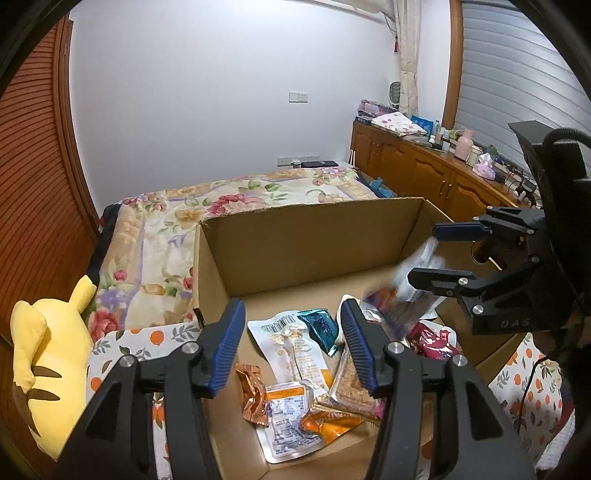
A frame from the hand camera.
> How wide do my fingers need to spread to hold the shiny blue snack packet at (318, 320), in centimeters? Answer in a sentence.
To grasp the shiny blue snack packet at (318, 320), the gripper must open about 3.4 centimeters.
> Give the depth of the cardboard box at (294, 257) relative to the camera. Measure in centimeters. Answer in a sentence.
From the lens, the cardboard box at (294, 257) is about 27.8 centimeters away.
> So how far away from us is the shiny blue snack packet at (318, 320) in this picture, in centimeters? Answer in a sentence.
The estimated depth of the shiny blue snack packet at (318, 320) from the camera is 24.9 centimeters.
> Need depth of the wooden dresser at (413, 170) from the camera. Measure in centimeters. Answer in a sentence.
The wooden dresser at (413, 170) is at a depth of 143.4 centimeters.
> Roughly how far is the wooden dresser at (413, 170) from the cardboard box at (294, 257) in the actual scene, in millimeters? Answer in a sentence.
Measured point to point, the wooden dresser at (413, 170) and the cardboard box at (294, 257) are 1556 millimeters apart.
